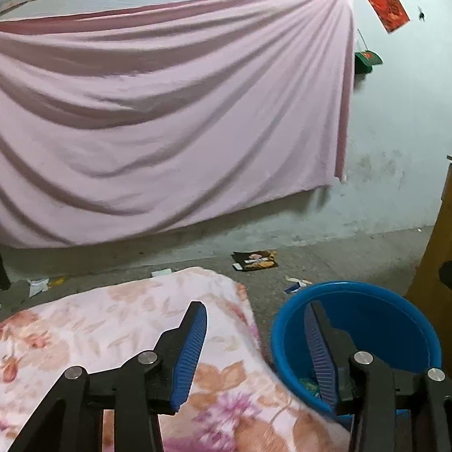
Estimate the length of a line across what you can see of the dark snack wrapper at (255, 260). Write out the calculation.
Physical span ≈ 21.8 cm
Edges: (233, 262), (276, 260)
Span in the image = sqrt((276 - 233)^2 + (262 - 260)^2) = 43 px
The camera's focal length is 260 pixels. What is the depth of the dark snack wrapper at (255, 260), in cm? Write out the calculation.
Depth = focal length * physical span / span in the image = 260 * 21.8 / 43 = 131.8 cm
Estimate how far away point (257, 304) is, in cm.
103.7
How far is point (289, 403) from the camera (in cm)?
20.0
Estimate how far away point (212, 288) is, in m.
0.34
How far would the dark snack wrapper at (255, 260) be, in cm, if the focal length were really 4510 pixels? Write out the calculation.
Depth = focal length * physical span / span in the image = 4510 * 21.8 / 43 = 2286.5 cm
